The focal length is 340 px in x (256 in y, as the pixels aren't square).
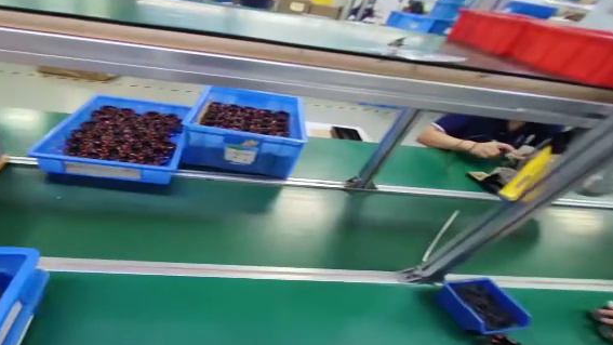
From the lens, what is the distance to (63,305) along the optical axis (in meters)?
0.449

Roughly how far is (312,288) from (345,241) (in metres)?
0.275

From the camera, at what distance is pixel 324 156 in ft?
5.595

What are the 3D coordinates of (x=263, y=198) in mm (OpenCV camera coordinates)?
(-126, 98, 999)

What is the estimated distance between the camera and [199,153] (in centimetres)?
99.0

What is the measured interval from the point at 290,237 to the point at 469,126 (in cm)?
117.7

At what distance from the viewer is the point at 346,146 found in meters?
1.755

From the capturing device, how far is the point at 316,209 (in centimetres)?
95.9

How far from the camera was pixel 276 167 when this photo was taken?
3.446 ft

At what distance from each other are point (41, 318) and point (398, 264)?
0.815 metres

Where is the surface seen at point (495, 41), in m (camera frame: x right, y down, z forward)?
(0.293, -0.270, 0.706)

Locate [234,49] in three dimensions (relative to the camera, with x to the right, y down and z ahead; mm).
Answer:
(-79, -166, 387)

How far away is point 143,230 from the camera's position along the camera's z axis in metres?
0.733

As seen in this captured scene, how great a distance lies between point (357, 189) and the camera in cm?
113.1

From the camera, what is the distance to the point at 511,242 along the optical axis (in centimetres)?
132.5
